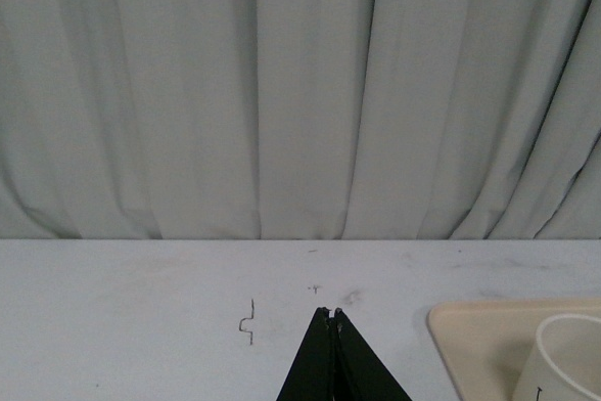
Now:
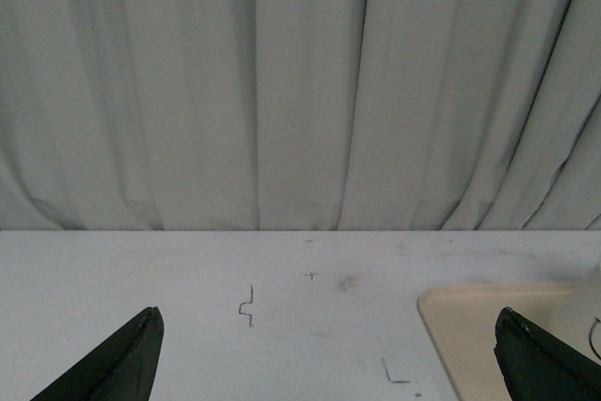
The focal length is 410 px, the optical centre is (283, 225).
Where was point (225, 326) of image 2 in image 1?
[224, 344]
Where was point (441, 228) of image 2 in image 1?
[449, 237]
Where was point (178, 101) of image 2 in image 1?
[175, 107]
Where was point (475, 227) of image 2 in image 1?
[485, 236]
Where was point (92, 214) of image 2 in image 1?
[87, 222]
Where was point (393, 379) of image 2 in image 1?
out of view
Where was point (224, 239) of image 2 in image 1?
[224, 249]
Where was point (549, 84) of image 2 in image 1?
[566, 89]
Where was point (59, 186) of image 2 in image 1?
[53, 194]
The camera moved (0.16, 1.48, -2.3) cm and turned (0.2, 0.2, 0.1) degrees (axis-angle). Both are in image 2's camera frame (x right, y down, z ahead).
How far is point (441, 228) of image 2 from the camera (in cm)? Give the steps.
Match in image 1: (449, 237)
Lens distortion: small
With the camera's turn undone = (449, 237) rotated by (-0.2, -0.2, -0.1) degrees = (447, 238)
Disparity in y = 238 − 228 = 10 px
Pixels from centre = 238 − 225 = 13 px
Depth = (focal length × move down − pixels from centre × move ahead) ÷ disparity = (410 × 1.48 − 13 × (-2.3)) ÷ 10 = (606.8 − (-29.9)) ÷ 10 = 636.7 ÷ 10 = 63.7 cm
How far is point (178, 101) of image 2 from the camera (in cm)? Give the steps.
Match in image 1: (175, 107)
Lens distortion: small
With the camera's turn undone = (175, 107) rotated by (-0.2, -0.2, -0.1) degrees = (173, 109)
Disparity in y = 109 − 101 = 8 px, too small to triangulate
Depth ≈ 49.1 cm
